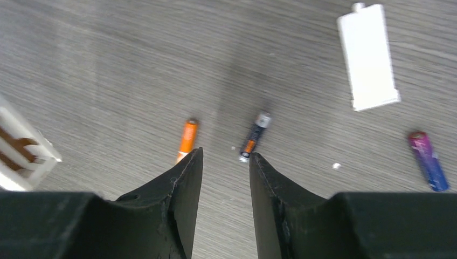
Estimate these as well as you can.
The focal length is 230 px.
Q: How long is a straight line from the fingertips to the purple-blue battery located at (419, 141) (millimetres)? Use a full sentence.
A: The gap between the jaw tips and the purple-blue battery located at (419, 141) is about 128 millimetres.
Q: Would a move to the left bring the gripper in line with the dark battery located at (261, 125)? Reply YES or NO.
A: NO
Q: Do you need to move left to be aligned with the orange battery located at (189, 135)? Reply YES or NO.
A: YES
